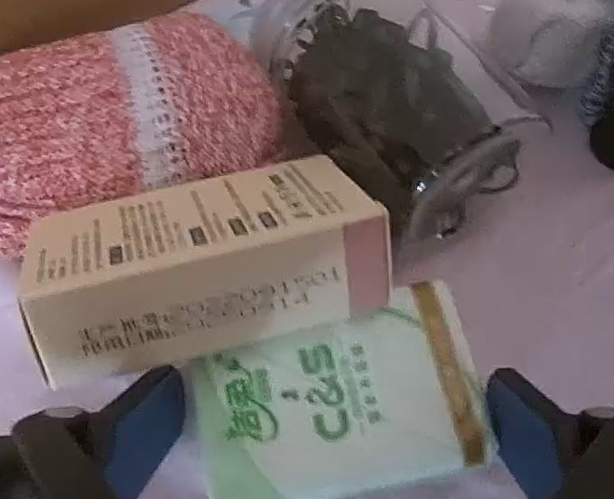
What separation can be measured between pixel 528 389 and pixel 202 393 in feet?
0.218

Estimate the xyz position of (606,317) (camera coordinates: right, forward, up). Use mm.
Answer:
(84, 177, -20)

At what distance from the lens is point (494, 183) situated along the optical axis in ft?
0.573

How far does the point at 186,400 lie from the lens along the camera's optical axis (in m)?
0.140

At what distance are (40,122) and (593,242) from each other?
0.523ft

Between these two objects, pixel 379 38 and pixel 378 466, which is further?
pixel 379 38

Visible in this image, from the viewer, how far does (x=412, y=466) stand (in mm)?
132

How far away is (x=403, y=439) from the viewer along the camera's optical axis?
13.4 cm

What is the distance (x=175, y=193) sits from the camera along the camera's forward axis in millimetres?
150

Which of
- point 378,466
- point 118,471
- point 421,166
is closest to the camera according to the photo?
point 118,471

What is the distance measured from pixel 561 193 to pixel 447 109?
6.1 cm

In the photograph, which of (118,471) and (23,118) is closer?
(118,471)

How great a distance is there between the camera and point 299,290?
0.139m

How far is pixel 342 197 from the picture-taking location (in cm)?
14.4

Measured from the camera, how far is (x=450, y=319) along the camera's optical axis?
0.147 m

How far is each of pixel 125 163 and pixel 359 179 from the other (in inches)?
2.26

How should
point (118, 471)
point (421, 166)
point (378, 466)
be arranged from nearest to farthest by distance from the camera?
point (118, 471) < point (378, 466) < point (421, 166)

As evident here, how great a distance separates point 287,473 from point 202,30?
12.1 centimetres

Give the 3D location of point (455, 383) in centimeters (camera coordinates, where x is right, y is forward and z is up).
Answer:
(3.1, 14.0, -2.9)

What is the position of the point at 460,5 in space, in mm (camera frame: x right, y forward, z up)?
(57, 238, 92)

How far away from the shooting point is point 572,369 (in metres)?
0.169

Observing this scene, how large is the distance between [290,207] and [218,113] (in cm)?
4.0

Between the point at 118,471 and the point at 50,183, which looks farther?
the point at 50,183
